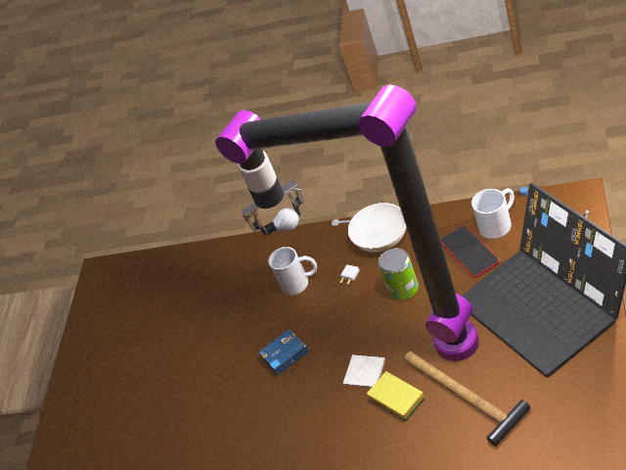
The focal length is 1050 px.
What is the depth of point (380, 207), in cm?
265.5
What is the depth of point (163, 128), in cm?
429.7
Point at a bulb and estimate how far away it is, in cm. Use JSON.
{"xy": [283, 221], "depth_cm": 234.1}
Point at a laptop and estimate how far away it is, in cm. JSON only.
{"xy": [553, 285], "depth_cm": 237.2}
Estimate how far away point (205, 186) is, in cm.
397.6
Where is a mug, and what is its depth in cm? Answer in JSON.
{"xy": [290, 270], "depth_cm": 253.8}
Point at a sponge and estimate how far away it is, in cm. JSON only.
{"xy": [395, 396], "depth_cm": 227.7}
